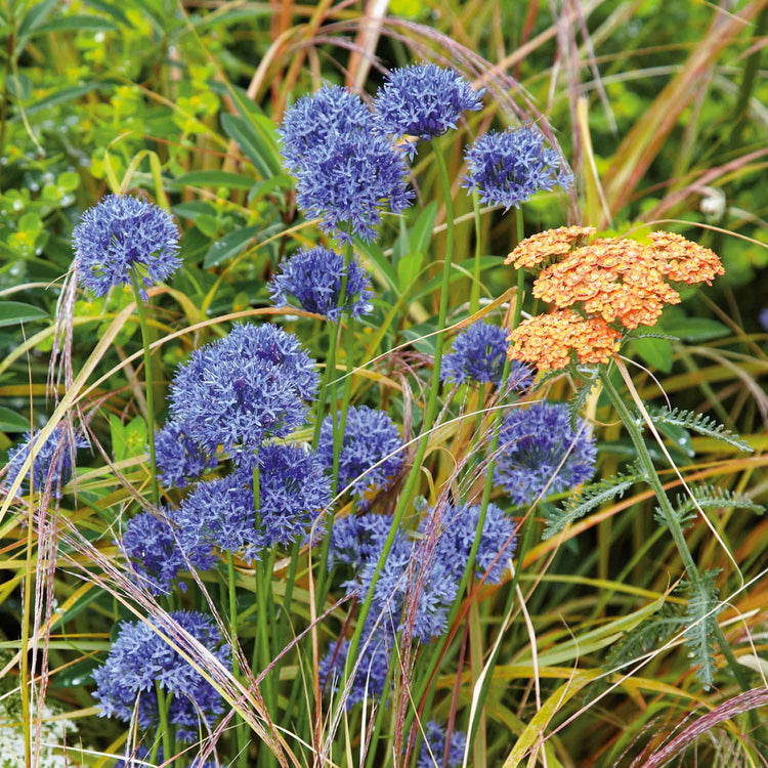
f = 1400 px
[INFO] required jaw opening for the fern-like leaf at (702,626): 1.1 cm
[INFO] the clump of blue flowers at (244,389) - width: 5.1 cm
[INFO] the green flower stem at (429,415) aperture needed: 0.3 cm
